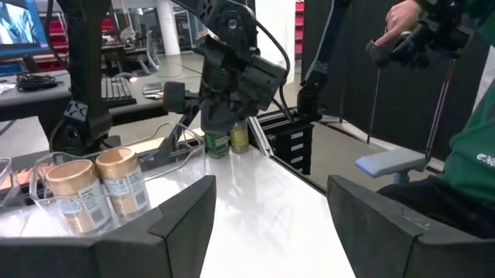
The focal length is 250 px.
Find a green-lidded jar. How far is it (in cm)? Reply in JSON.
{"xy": [217, 140], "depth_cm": 59.3}
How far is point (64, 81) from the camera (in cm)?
84.1
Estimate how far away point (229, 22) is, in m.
0.364
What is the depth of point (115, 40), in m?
3.457
